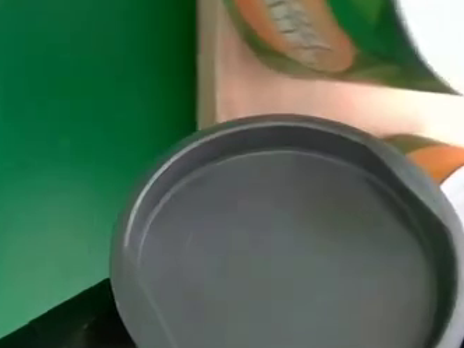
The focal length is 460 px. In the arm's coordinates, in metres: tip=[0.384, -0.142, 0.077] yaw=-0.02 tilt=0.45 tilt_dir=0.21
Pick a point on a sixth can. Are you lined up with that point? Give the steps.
Sixth can: at (290, 298)
Where the gripper would land: (289, 292)
Offset right in the picture ≈ -0.011 m
Offset up in the picture ≈ 0.009 m
Picture right, in the arm's axes = (cos(yaw), sin(yaw)) = (cos(-0.02), sin(-0.02)) = (1.000, -0.020)
Picture up, in the arm's axes = (-sin(yaw), cos(yaw)) = (0.020, 1.000)
Move = offset right × picture right + offset up × picture up = -0.011 × (1.000, -0.020) + 0.009 × (0.020, 1.000) = (-0.011, 0.009) m
New position = tip + move = (0.384, -0.142) + (-0.011, 0.009) = (0.373, -0.133) m
Distance to move = √((-0.011)² + 0.009²) = 0.014 m
Lined up (within 0.02 m)? 0.014 < 0.02, so yes
